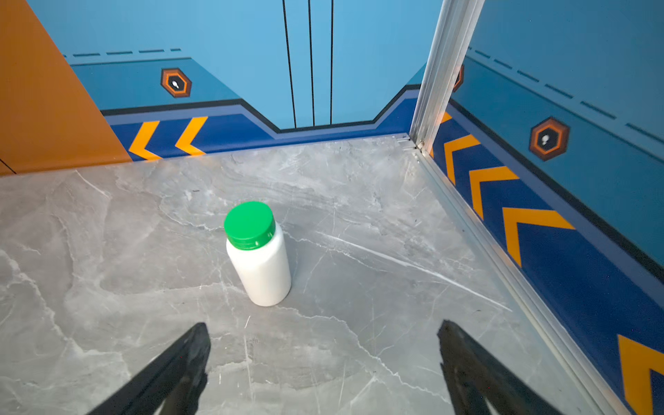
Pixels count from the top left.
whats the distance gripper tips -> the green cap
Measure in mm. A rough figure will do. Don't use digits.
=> one hundred seventeen millimetres
